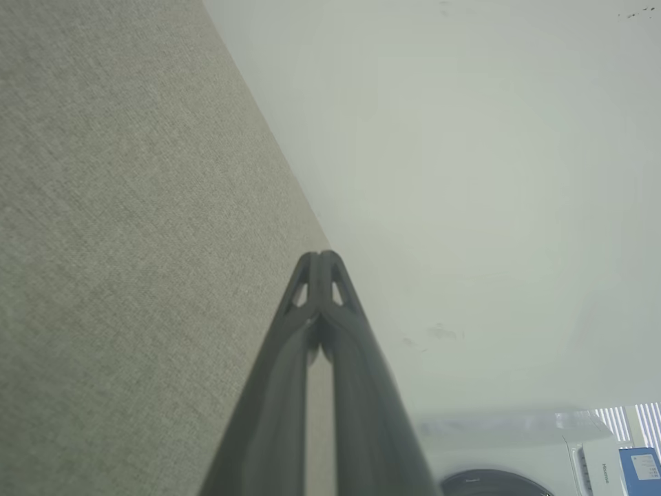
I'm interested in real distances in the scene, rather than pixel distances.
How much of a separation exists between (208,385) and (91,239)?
0.356ft

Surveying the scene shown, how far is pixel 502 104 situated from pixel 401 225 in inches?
11.27

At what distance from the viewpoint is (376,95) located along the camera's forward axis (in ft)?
1.817

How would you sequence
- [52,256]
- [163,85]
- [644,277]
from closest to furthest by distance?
[52,256] → [163,85] → [644,277]

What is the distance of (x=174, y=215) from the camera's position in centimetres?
21.4

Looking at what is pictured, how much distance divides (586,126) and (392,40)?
0.373 meters

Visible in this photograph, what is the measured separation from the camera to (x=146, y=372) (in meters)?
0.174

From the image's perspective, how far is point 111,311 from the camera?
16.3cm

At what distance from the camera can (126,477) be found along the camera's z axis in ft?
0.511

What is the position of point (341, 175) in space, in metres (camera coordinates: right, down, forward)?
(0.022, -0.142, 0.649)

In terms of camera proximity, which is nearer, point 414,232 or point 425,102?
point 425,102

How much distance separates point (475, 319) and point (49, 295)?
911mm

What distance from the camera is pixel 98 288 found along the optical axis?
0.160m

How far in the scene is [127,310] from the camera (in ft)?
0.560

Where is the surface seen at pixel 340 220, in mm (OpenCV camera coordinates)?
(21, -60, 716)

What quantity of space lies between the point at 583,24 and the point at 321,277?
633 millimetres

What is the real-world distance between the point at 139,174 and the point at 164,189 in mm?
18

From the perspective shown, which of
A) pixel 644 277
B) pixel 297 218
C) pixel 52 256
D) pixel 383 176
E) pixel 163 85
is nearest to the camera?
pixel 52 256

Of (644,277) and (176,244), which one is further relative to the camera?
(644,277)

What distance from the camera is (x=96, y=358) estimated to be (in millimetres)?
153

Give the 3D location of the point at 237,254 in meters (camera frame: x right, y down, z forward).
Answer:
(-0.073, 0.004, 0.267)

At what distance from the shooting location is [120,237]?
17.6 centimetres

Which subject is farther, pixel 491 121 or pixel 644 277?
pixel 644 277
